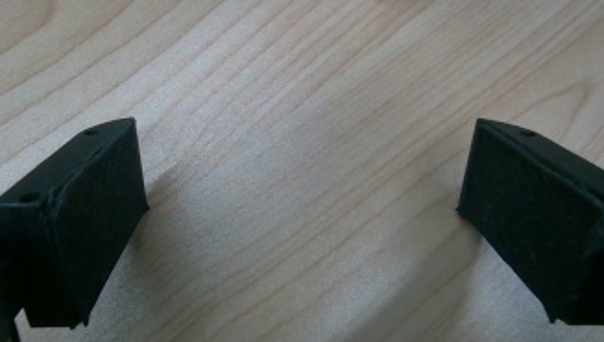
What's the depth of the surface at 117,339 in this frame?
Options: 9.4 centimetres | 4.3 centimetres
9.4 centimetres

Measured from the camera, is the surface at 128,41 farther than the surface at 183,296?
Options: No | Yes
Yes

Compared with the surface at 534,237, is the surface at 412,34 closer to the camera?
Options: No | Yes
No

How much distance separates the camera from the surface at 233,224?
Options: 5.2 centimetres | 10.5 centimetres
10.5 centimetres

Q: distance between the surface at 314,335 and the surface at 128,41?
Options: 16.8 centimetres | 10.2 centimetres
10.2 centimetres

